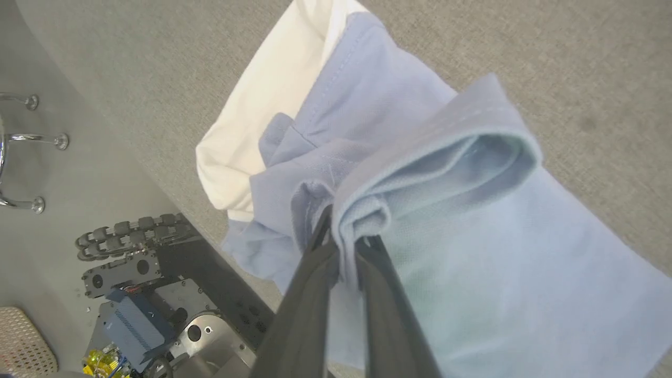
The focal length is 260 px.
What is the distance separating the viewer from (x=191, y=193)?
20.6 cm

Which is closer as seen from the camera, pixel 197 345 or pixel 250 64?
pixel 250 64

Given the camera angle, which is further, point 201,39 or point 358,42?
point 201,39

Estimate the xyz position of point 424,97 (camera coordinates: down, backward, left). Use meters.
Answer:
(-0.051, -0.147, -0.050)

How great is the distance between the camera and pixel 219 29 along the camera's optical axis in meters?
0.189

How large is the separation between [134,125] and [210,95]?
0.084 metres

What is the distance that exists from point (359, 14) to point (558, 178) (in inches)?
5.68

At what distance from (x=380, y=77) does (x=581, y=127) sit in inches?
4.69

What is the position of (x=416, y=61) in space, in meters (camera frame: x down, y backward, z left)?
(-0.075, -0.154, -0.048)

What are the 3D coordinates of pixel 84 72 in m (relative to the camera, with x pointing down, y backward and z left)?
(-0.107, -0.230, 0.235)

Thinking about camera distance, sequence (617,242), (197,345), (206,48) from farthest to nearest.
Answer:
(197,345) > (206,48) > (617,242)

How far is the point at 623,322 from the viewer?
14.5cm

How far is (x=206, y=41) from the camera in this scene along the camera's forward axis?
0.632 feet

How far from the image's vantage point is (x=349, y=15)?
0.141m

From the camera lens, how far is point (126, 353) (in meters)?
0.410

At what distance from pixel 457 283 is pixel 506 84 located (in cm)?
12.0

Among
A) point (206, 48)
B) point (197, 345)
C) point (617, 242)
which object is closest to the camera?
point (617, 242)

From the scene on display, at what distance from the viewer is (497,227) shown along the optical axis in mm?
146

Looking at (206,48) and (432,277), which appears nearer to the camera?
(432,277)

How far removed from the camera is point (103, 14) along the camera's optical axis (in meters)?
0.219

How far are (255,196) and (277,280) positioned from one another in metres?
0.062

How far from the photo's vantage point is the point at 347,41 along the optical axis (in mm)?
139

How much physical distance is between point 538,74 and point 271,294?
227 millimetres
